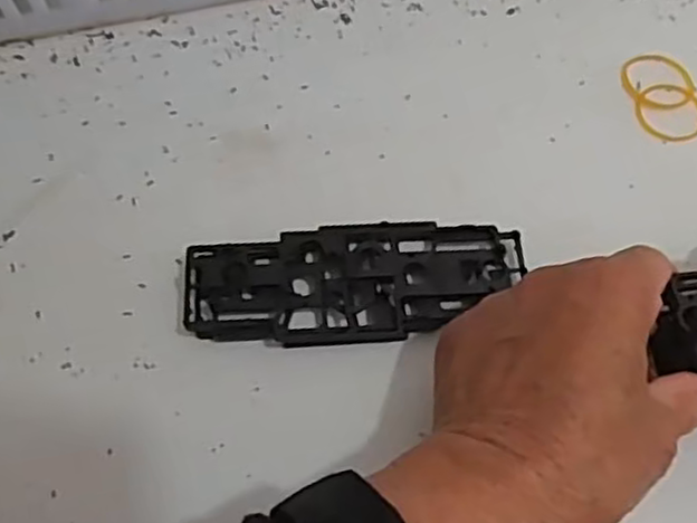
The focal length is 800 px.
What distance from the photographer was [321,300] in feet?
1.005

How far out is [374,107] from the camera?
1.153 feet

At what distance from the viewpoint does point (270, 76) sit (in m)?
0.358

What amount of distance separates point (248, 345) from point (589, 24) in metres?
0.221

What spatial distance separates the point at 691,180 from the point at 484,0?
129mm

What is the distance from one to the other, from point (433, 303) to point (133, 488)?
4.99 inches

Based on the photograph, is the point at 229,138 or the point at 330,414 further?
the point at 229,138

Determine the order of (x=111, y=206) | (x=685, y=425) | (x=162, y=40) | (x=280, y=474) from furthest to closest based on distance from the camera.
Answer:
(x=162, y=40)
(x=111, y=206)
(x=280, y=474)
(x=685, y=425)

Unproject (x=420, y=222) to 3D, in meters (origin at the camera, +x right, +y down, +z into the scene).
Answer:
(0.029, -0.015, 0.319)

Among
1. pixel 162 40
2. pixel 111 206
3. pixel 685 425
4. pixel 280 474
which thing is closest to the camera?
pixel 685 425

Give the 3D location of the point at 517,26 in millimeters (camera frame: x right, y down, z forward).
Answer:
(80, -111, 374)

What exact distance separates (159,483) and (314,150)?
0.148 meters

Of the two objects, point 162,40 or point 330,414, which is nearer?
point 330,414

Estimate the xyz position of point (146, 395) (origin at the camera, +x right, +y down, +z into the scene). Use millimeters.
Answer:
(-74, 49, 294)

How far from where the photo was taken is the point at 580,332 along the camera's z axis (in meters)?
0.227

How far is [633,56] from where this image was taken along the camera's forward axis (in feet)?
1.198

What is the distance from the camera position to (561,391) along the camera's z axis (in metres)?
0.217

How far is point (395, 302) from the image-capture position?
1.001 feet

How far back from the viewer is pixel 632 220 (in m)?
0.329

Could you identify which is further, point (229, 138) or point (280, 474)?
point (229, 138)

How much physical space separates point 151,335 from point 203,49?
13.8 cm

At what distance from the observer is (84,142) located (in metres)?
0.342
